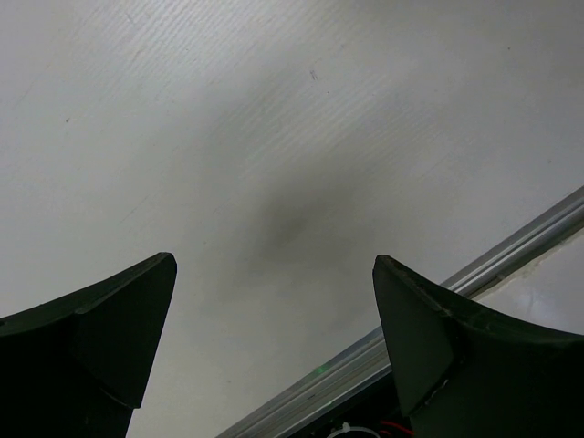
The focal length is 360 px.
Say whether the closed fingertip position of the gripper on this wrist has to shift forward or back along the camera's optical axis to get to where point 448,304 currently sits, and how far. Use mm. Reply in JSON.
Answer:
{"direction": "back", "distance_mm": 58}

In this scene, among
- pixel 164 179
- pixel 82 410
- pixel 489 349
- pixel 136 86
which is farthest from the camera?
pixel 164 179

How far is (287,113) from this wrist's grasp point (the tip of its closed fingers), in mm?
131

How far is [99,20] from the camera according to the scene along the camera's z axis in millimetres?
217

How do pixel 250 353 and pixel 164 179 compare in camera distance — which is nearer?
pixel 164 179

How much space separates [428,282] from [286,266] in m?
0.187

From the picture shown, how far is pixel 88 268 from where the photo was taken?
285mm

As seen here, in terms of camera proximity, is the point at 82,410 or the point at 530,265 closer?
the point at 82,410

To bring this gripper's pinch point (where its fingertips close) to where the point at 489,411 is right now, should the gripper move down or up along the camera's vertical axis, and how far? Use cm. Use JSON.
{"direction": "down", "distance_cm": 1.9}

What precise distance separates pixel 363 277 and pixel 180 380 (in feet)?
0.655

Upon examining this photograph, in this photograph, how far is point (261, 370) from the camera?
33.6 centimetres

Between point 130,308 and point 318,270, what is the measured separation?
19.9 cm

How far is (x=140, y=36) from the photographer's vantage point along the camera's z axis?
221 mm

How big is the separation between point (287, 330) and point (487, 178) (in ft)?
0.670

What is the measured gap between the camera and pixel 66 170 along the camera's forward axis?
253 millimetres

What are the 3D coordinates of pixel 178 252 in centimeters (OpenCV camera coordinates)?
(-8.4, 2.4, 28.3)

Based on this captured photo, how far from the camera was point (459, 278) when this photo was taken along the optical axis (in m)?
0.301

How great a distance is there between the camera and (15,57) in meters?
0.223

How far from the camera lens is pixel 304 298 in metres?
0.304

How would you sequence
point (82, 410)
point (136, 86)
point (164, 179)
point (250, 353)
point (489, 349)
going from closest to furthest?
point (489, 349) → point (82, 410) → point (136, 86) → point (164, 179) → point (250, 353)

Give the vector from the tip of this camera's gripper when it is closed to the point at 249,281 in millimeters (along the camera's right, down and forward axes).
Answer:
(-24, 32, 147)

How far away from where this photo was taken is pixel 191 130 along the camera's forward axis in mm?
245

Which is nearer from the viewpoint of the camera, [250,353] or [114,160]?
[114,160]

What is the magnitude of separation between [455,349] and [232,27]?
8.64 inches

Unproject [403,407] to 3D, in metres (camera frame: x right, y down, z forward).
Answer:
(0.037, 0.058, 0.112)

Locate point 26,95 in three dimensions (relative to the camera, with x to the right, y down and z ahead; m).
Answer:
(-0.169, -0.083, 0.232)

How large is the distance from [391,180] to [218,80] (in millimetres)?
141
